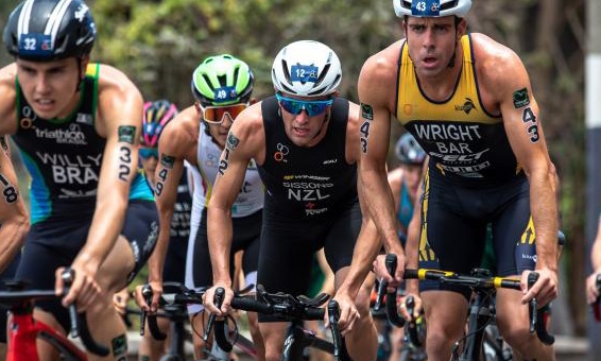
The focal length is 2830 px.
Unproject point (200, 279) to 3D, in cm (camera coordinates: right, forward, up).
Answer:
(-66, 1857, -65)

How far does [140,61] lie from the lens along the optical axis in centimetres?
3295

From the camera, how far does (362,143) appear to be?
49.4 feet

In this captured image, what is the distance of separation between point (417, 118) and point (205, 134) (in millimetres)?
3642

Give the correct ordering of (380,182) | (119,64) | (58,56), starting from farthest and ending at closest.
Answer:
(119,64), (380,182), (58,56)

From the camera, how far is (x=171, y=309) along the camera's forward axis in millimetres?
18273

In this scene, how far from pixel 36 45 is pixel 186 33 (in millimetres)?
21473

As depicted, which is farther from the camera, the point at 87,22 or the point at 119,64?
the point at 119,64

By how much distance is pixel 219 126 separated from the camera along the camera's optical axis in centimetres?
1769

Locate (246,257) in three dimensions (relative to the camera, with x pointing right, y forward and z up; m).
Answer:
(-0.35, 18.61, -0.51)

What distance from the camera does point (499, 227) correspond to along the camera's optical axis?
15148 mm

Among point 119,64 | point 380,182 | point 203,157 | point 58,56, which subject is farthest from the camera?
point 119,64

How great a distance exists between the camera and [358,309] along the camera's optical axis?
15.6m

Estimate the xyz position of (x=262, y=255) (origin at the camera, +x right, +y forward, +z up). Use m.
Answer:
(-0.22, 16.63, -0.44)

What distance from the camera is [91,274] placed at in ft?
38.2

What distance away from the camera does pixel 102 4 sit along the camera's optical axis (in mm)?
35240

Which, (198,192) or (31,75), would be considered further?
(198,192)

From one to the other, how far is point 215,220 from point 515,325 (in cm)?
207

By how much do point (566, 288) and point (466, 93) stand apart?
91.2 feet

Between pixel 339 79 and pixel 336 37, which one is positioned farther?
pixel 336 37

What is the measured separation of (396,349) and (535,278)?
10488 mm

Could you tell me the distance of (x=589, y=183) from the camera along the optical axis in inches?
1252

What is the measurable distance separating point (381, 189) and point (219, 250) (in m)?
1.08
